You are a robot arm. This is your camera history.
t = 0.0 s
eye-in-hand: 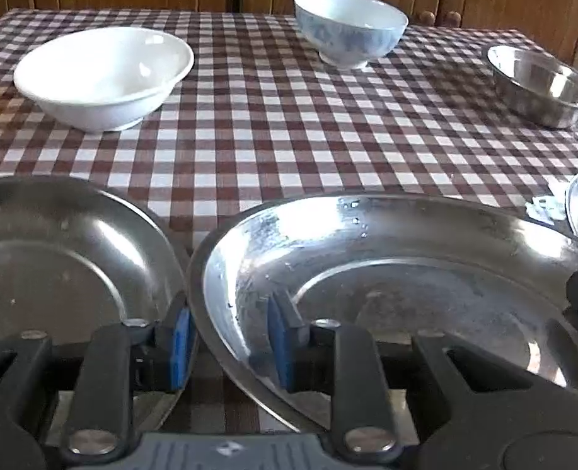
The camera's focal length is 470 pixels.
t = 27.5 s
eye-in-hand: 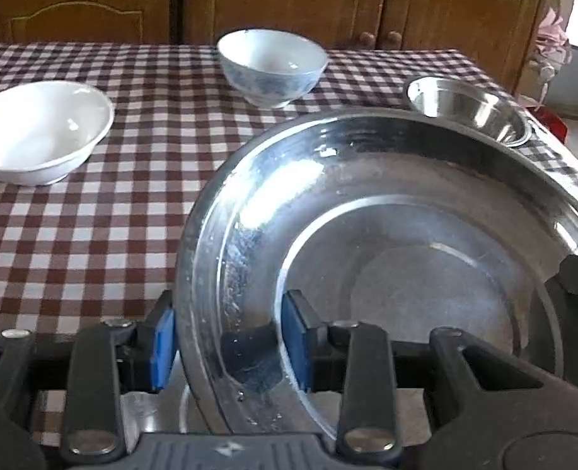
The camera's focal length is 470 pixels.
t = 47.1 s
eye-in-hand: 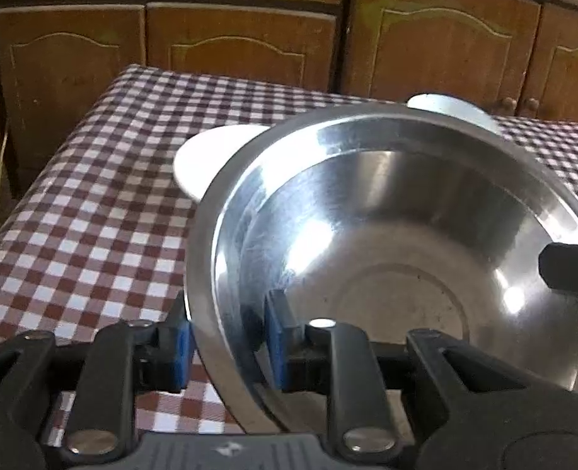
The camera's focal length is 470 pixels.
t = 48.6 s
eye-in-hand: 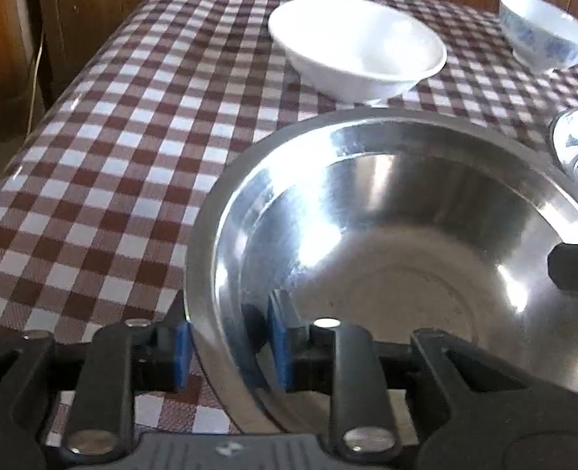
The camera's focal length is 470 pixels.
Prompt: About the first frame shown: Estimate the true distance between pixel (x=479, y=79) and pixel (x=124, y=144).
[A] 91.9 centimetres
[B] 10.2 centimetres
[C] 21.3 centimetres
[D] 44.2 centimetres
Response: [D]

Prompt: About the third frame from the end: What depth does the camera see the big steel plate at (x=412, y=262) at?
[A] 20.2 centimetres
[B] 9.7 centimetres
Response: [A]

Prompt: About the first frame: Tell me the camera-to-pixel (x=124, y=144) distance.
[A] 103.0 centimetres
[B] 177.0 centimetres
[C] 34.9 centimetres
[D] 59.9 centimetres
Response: [C]

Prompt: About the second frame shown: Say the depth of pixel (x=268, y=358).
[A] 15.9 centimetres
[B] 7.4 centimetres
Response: [A]

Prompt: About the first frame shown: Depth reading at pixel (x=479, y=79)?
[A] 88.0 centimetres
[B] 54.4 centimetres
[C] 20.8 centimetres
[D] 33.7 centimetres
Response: [B]

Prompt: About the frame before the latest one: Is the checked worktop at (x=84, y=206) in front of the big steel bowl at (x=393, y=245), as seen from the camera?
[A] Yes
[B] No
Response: [B]

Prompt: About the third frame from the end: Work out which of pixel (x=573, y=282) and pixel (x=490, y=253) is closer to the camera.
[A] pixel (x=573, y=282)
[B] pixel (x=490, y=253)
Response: [A]

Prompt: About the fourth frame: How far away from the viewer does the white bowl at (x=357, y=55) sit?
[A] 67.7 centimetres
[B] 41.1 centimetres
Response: [B]

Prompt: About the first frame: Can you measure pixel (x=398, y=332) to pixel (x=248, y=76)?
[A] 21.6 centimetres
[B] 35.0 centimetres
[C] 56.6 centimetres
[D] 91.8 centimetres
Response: [B]

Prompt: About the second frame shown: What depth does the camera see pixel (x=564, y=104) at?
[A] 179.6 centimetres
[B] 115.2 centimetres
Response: [A]

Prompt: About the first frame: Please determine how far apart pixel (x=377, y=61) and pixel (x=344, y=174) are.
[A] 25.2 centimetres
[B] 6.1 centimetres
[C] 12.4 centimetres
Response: [A]

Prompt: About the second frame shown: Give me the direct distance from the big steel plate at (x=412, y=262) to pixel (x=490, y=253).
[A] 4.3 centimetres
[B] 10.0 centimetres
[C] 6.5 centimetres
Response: [A]

